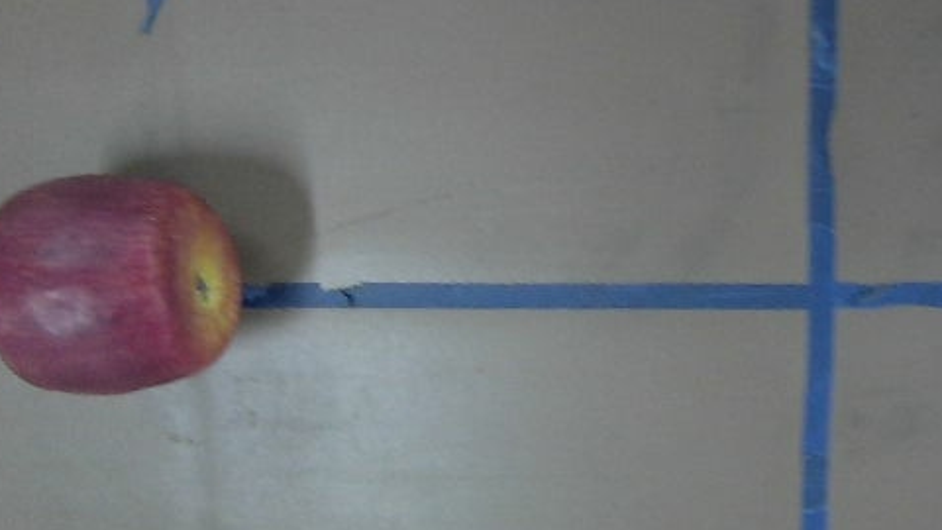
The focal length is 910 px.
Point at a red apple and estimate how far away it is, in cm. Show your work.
Pixel: (106, 281)
Edge pixels: (108, 175), (108, 393)
Span in the image = 393 - 175 = 218 px
Actual span: about 7.1 cm
Depth = focal length * actual span / span in the image = 910 * 7.1 / 218 = 29.6 cm
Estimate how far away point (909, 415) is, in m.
0.343
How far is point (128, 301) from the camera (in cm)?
28.7
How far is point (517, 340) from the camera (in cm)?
34.8
